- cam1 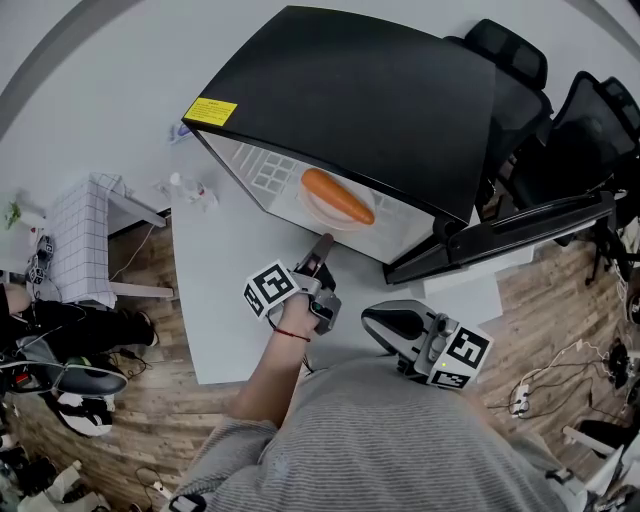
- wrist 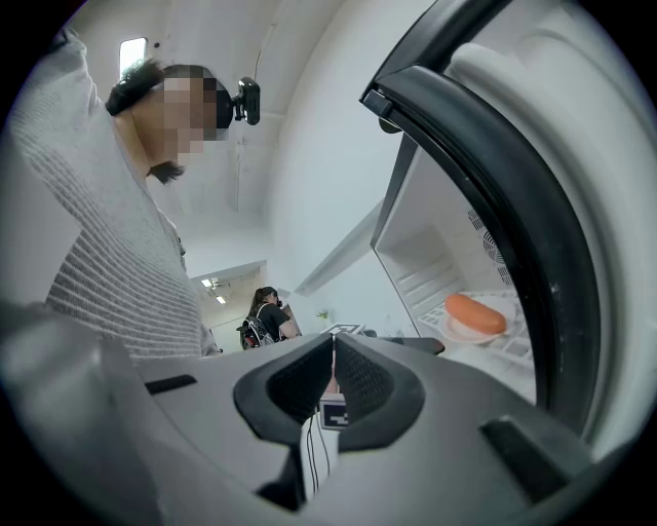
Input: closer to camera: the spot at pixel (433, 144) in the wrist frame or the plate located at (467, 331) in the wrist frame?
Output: The spot at pixel (433, 144) in the wrist frame
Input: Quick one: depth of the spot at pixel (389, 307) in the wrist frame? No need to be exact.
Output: ~1086 millimetres
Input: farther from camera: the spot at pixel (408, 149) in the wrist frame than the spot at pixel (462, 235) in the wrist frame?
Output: No
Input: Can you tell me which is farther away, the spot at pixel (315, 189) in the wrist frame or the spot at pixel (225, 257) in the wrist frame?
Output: The spot at pixel (225, 257) in the wrist frame
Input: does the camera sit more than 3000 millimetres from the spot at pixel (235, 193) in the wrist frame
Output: No
